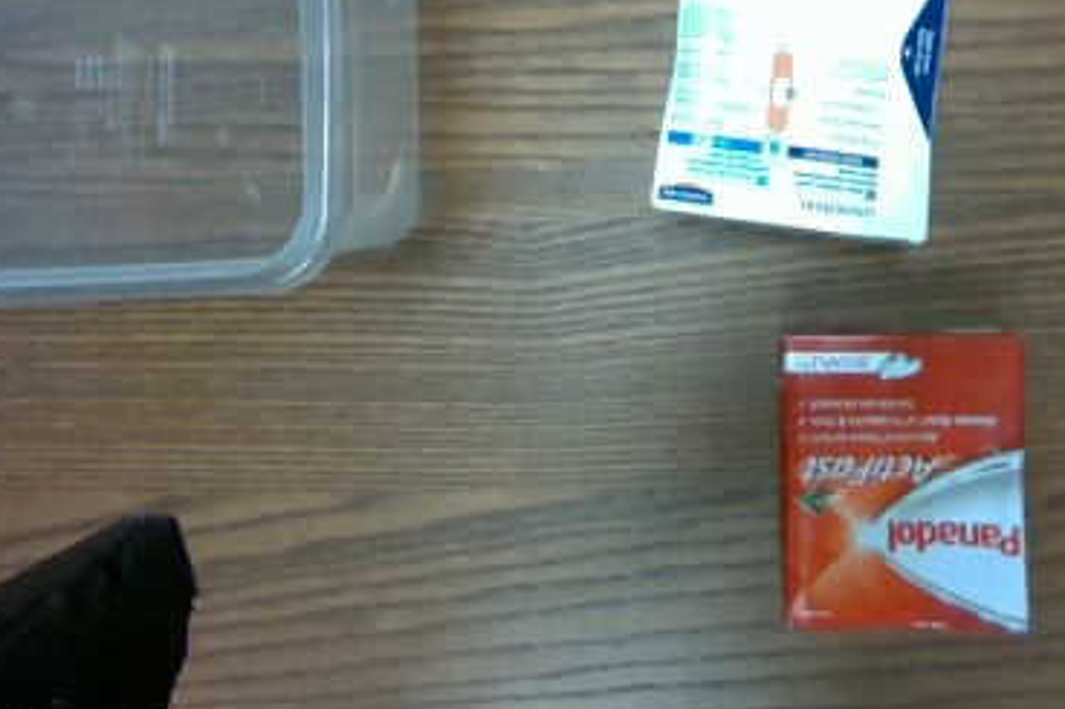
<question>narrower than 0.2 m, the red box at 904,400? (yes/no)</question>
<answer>yes</answer>
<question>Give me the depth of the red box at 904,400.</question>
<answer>275 mm</answer>
